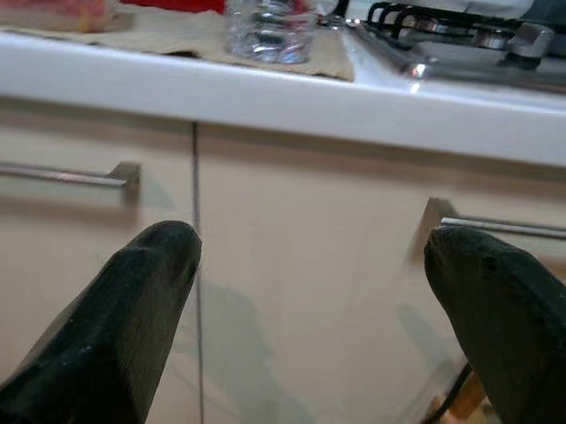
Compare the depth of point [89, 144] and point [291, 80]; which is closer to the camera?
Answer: Point [291, 80] is nearer the lens.
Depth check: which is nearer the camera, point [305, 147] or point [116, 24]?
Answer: Point [305, 147] is closer to the camera.
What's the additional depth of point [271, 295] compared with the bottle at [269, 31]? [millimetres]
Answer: Just about 104 mm.
